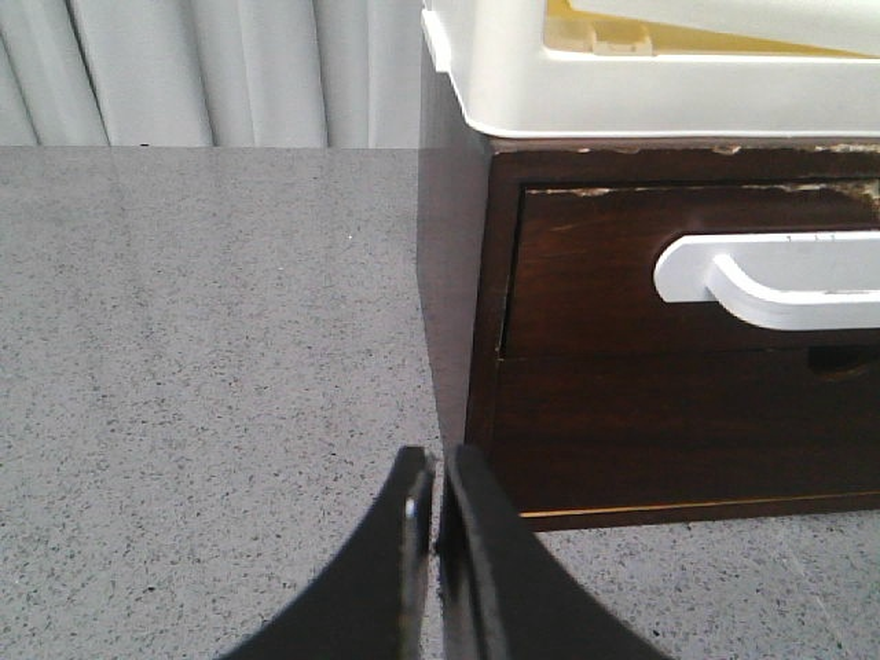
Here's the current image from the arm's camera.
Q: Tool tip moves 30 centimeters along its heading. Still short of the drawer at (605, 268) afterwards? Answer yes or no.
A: No.
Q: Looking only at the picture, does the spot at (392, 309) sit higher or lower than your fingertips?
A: The spot at (392, 309) is higher in the picture.
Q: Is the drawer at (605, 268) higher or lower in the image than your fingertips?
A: The drawer at (605, 268) is higher in the image.
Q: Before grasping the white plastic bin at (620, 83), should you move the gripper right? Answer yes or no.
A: Yes.
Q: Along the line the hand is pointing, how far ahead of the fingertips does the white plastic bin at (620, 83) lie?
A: About 14.5 centimeters, forward only.
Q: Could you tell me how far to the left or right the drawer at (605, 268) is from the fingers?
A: 6.7 centimeters right, more or less.
